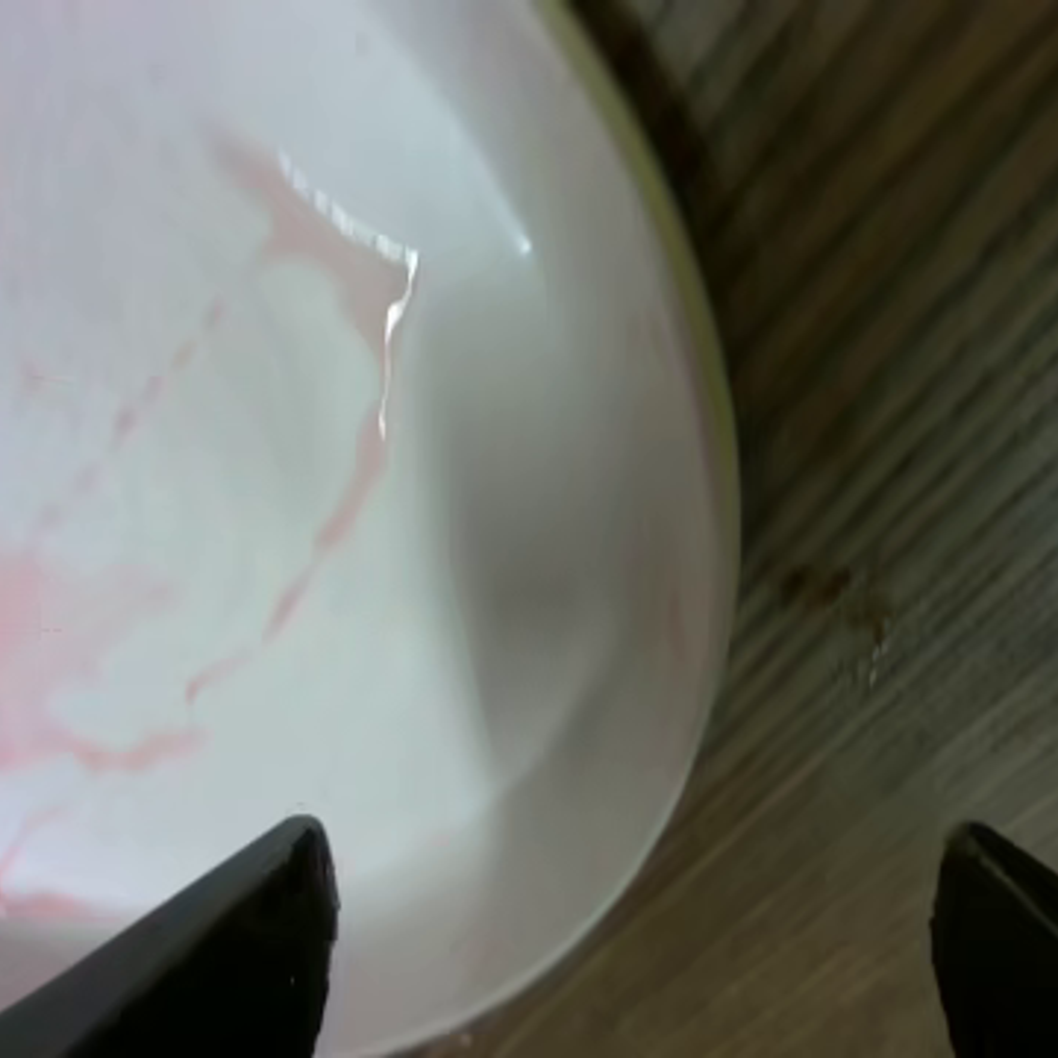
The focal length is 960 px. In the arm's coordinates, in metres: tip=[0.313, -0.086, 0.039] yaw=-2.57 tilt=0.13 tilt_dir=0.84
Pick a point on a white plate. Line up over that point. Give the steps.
White plate: at (216, 501)
Where the gripper would land: (662, 671)
Offset right in the picture ≈ -0.061 m
Offset up in the picture ≈ 0.019 m
Picture right, in the arm's axes = (cos(yaw), sin(yaw)) = (cos(-2.57), sin(-2.57)) = (-0.841, -0.541)
Picture up, in the arm's axes = (-sin(yaw), cos(yaw)) = (0.541, -0.841)
Move = offset right · picture right + offset up · picture up = -0.061 · (-0.841, -0.541) + 0.019 · (0.541, -0.841) = (0.062, 0.017) m
Goal = tip + move = (0.313, -0.086) + (0.062, 0.017) = (0.375, -0.069) m
Distance to move = √(0.062² + 0.017²) = 0.064 m
Lined up already (within 0.02 m)? 0.064 ≥ 0.02, so no
